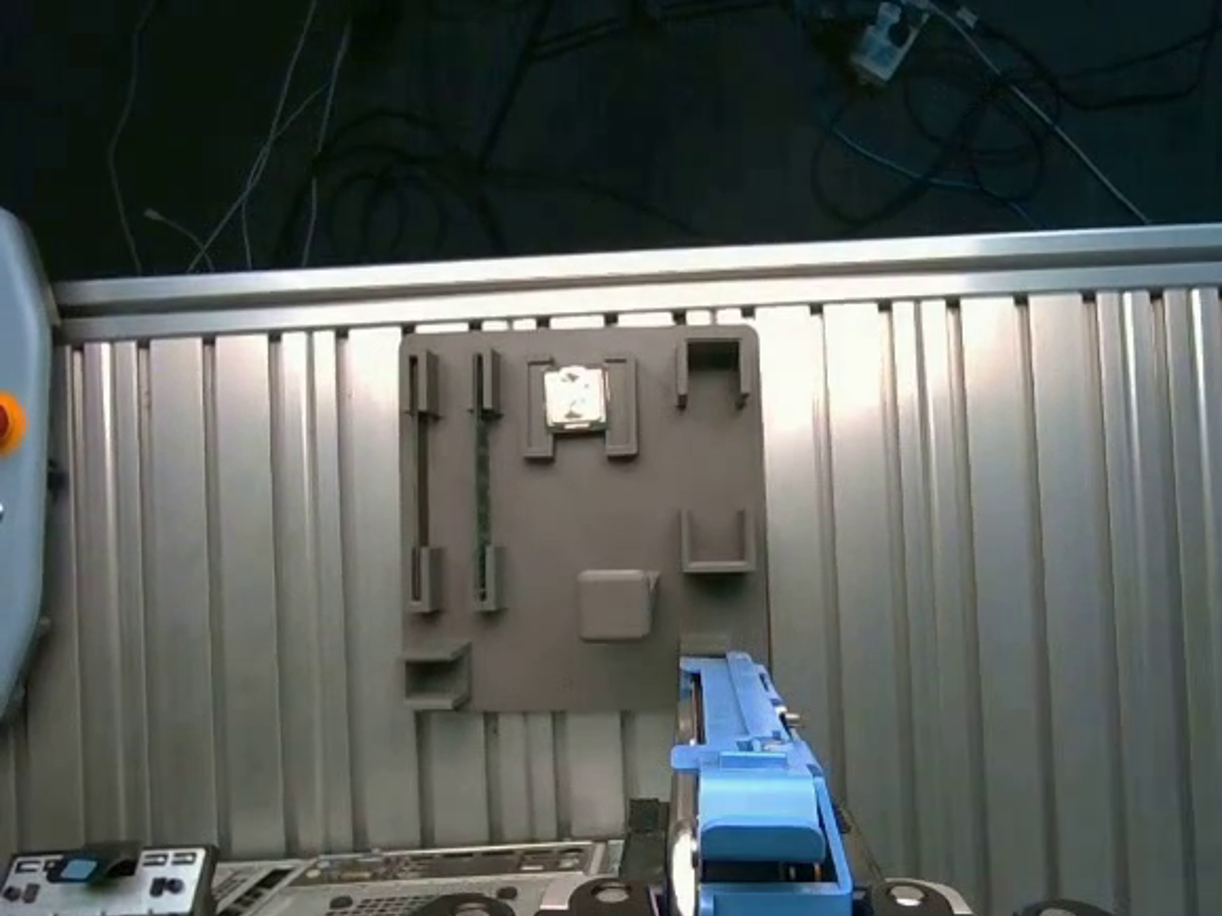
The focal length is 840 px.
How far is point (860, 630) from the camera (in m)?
0.480
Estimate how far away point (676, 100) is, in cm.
134.7
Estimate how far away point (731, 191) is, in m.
1.347
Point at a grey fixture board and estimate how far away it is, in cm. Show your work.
Position in the image: (583, 518)
Edges: (580, 329), (584, 711)
Apparent size = √((584 - 580)² + (711 - 329)²) = 382 px
True size ≈ 21.8 cm
Distance = focal length × true size / apparent size = 840 × 21.8 / 382 = 47.9 cm
